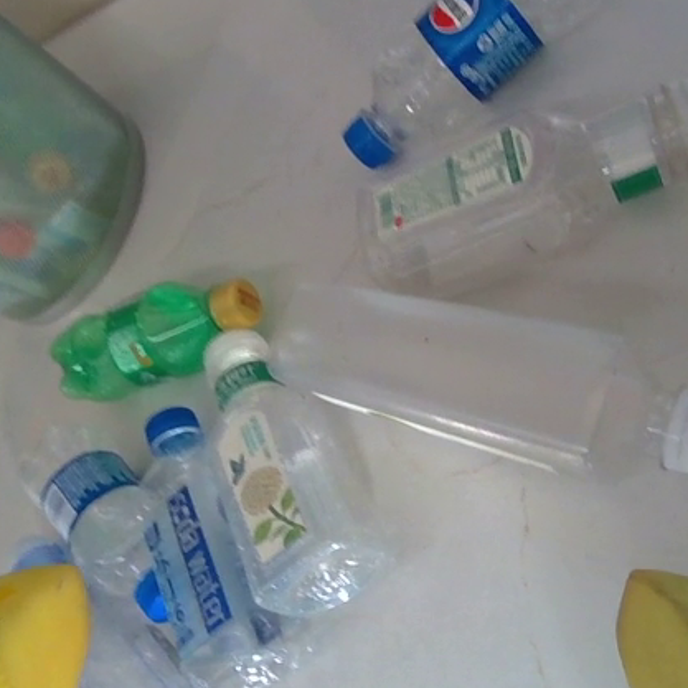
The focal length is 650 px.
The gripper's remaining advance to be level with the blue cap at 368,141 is 31.9 cm.
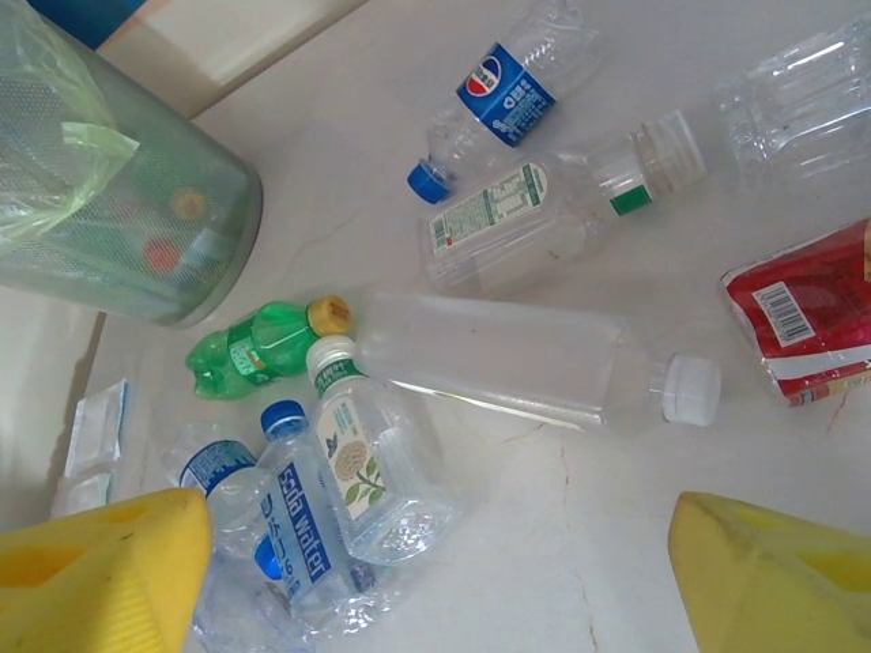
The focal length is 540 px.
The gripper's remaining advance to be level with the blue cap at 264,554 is 17.8 cm.
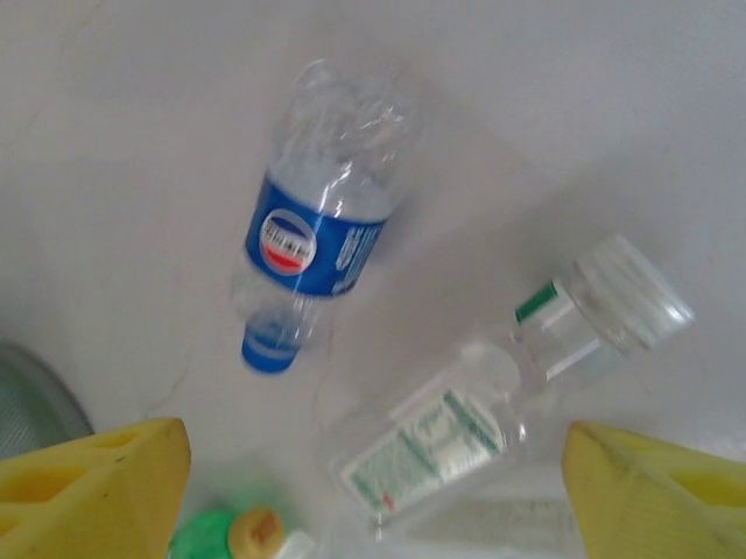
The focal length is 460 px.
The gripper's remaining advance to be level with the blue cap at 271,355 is 12.5 cm.
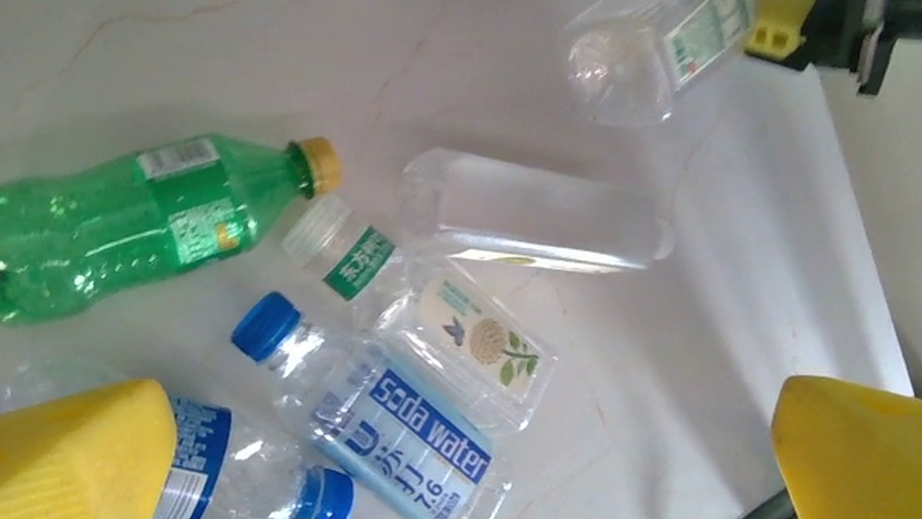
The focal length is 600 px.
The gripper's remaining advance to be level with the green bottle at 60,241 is 13.4 cm.
